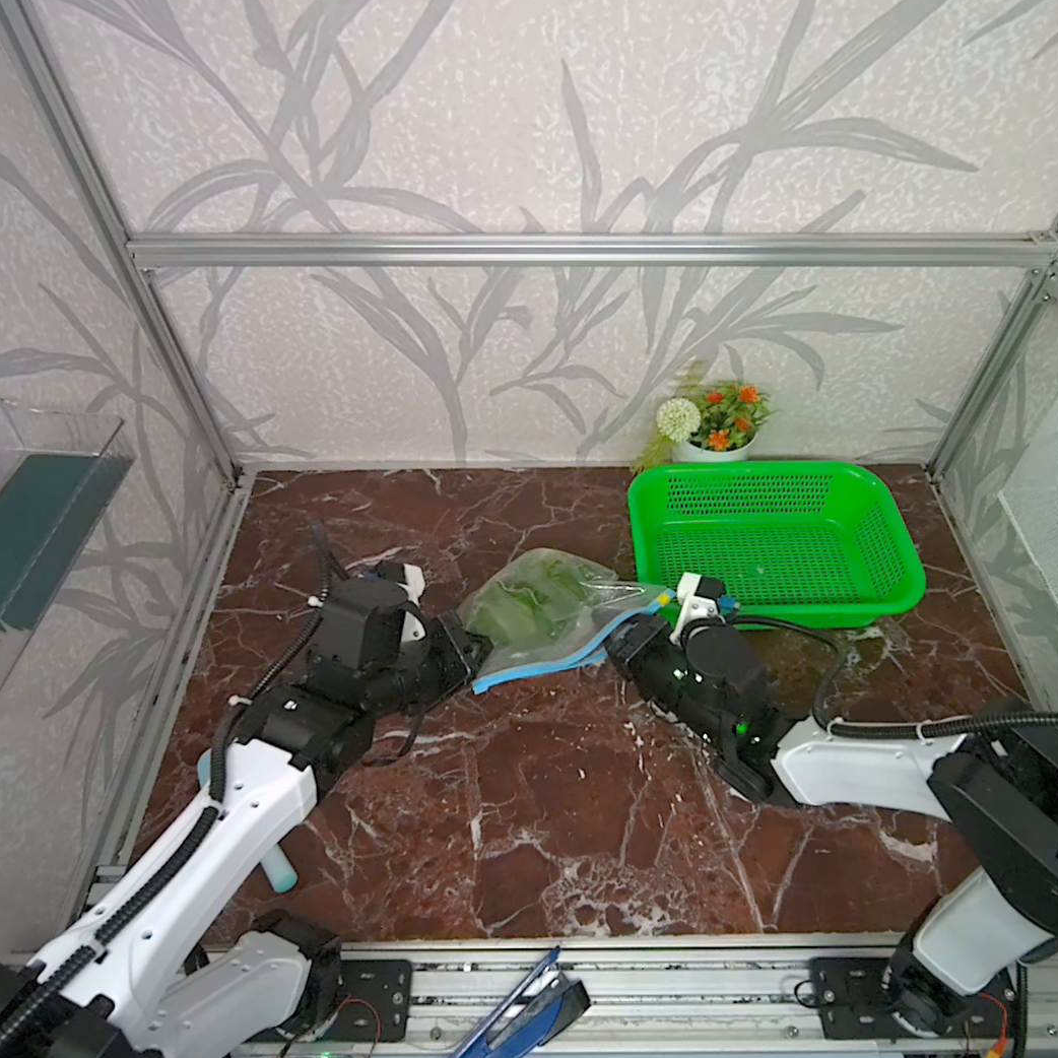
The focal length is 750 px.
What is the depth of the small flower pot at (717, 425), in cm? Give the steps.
Physical size ~ 11.8 cm
Endpoints: (706, 387), (728, 463)
Size in the image = sqrt((728 - 706)**2 + (463 - 387)**2) = 79 px
Depth = focal length * physical size / size in the image = 750 * 11.8 / 79 = 112.0 cm
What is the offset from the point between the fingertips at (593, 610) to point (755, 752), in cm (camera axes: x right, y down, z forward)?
13.6, 10.9, -18.3
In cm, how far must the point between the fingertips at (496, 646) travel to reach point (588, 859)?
27.3
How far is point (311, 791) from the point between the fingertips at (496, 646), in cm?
28.4
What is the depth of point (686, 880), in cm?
82.5
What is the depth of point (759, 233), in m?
0.969
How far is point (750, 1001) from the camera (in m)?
0.762
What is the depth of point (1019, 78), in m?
0.833
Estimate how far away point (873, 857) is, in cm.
84.4
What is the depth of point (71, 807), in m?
0.883
